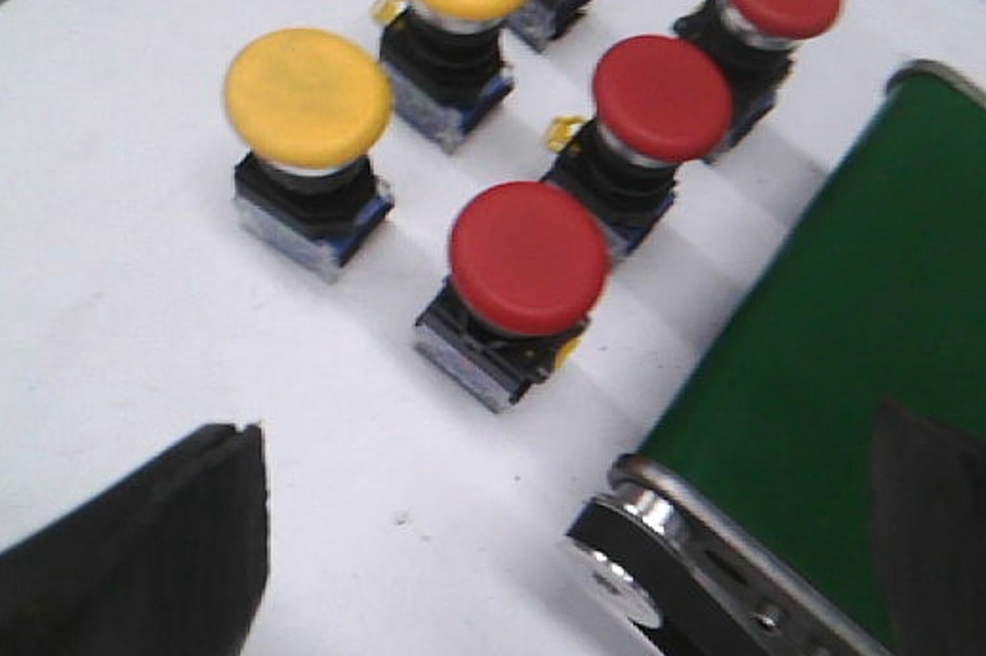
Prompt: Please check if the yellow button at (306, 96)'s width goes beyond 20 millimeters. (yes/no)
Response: Yes.

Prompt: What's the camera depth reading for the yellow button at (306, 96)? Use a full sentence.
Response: The yellow button at (306, 96) appears at a camera distance of 222 millimeters.

